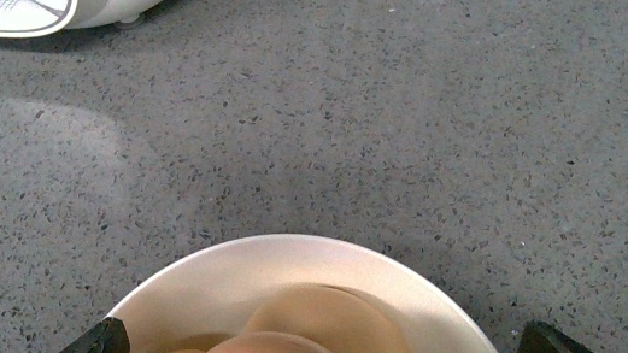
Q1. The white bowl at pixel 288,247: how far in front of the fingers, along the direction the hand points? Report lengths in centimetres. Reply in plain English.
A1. Approx. 4.1 centimetres.

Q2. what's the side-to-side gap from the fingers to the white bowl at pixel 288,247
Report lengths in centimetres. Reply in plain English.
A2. Just about 0.5 centimetres left.

